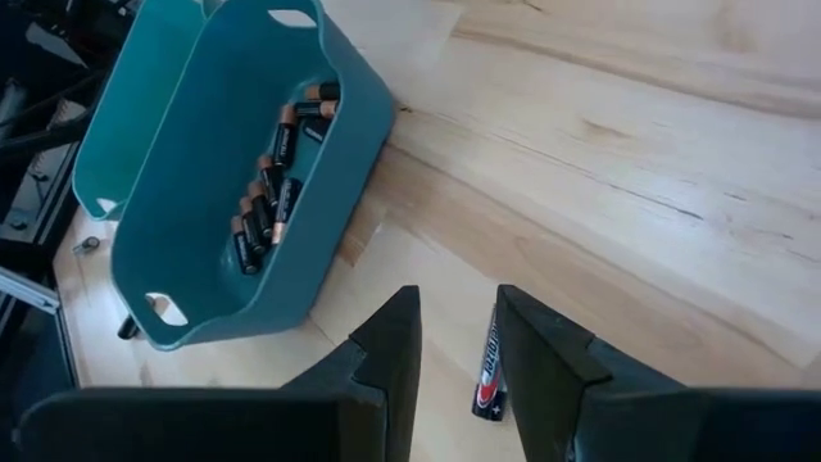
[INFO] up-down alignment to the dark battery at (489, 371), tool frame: 2.4 inches down.
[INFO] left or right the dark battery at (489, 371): Right.
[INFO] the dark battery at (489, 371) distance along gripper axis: 2.0 inches.
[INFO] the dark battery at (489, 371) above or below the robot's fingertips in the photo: Below.
